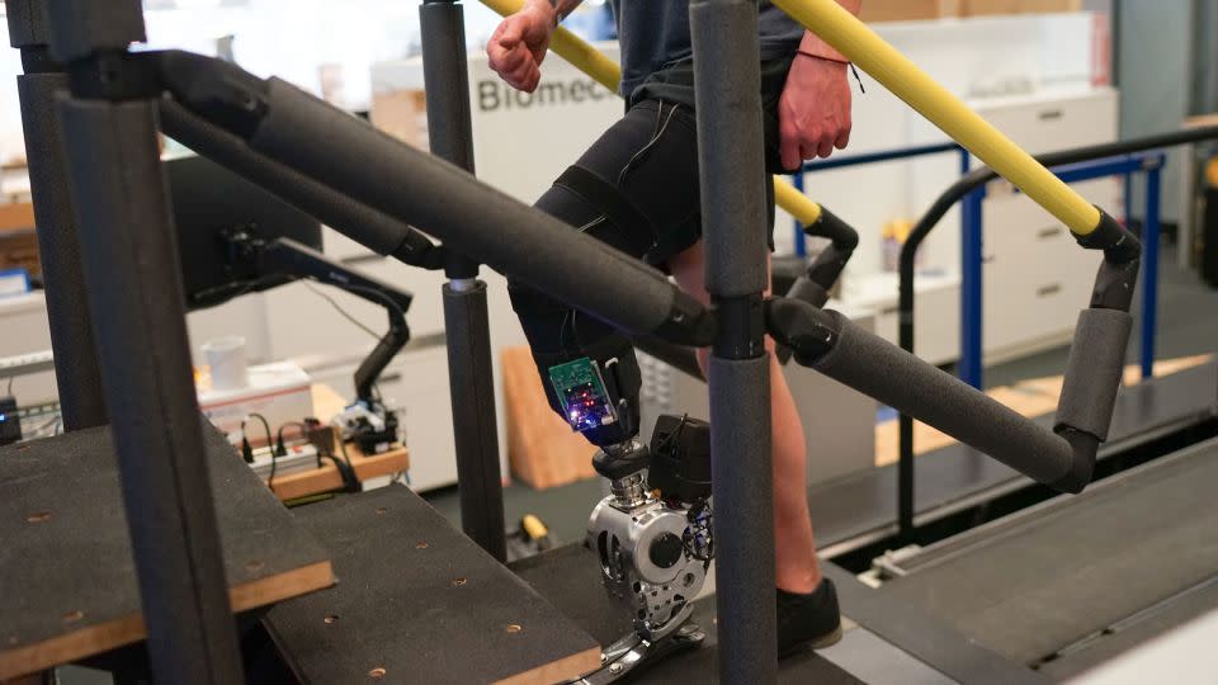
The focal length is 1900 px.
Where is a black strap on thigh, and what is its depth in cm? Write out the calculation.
Position in the image: (612, 209)
Edge pixels: (567, 168), (650, 249)
Apparent size = sqrt((650 - 567)**2 + (249 - 168)**2) = 116 px
Actual size ~ 13.7 cm
Distance = focal length * actual size / apparent size = 1900 * 13.7 / 116 = 224.4 cm
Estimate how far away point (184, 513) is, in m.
1.756
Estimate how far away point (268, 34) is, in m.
5.461
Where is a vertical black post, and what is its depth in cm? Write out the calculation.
Position in the image: (905, 417)
Edge pixels: (905, 542), (907, 250)
Apparent size = sqrt((907 - 905)**2 + (542 - 250)**2) = 292 px
Actual size ~ 58.2 cm
Distance = focal length * actual size / apparent size = 1900 * 58.2 / 292 = 378.7 cm
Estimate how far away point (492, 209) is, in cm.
181.5
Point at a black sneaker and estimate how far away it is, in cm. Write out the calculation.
Position in the image: (808, 619)
Edge pixels: (778, 646), (836, 593)
Apparent size = sqrt((836 - 778)**2 + (646 - 593)**2) = 79 px
Actual size ~ 10.4 cm
Distance = focal length * actual size / apparent size = 1900 * 10.4 / 79 = 250.1 cm
